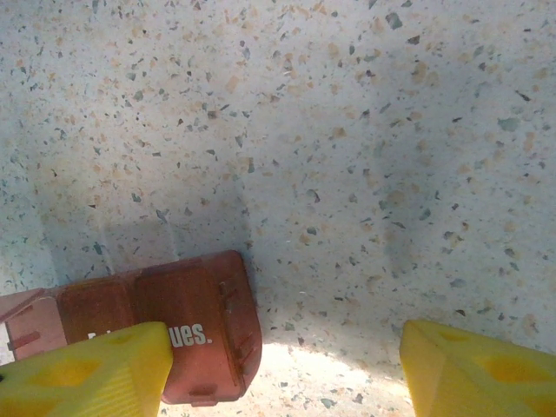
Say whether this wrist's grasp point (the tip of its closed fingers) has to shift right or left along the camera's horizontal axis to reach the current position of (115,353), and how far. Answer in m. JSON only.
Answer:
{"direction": "left", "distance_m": 0.036}

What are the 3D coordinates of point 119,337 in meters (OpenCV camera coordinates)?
(-0.038, 0.030, 0.080)

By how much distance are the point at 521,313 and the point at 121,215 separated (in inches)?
5.03

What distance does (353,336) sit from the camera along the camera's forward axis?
10.2 centimetres

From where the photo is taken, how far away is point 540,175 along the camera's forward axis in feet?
0.276

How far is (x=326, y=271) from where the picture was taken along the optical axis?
10.2 cm

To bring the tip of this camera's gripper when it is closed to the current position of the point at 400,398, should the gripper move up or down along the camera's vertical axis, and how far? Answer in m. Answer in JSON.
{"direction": "down", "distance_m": 0.020}

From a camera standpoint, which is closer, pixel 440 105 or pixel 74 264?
pixel 440 105

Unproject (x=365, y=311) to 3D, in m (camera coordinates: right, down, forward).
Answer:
(0.025, 0.029, 0.100)

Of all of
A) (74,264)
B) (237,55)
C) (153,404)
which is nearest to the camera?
(153,404)

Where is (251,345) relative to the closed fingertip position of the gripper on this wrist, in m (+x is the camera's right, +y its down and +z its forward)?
(-0.010, 0.006, 0.010)

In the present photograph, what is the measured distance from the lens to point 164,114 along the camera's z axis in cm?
11.4

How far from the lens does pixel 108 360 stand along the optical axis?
69 mm

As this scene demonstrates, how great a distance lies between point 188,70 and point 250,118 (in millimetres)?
27

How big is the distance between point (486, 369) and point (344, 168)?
5.8cm

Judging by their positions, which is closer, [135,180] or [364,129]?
[364,129]

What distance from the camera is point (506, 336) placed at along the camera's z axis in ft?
0.293

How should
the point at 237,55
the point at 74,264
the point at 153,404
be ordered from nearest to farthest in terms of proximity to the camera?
1. the point at 153,404
2. the point at 237,55
3. the point at 74,264

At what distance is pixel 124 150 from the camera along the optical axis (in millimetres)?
120

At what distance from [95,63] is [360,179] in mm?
101

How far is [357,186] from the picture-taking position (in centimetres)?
9.7

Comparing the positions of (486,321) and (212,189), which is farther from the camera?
(212,189)

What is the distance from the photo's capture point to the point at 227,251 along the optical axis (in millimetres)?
107

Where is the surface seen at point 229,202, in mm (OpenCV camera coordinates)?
(-16, -3, 109)

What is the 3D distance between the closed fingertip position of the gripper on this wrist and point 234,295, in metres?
0.019
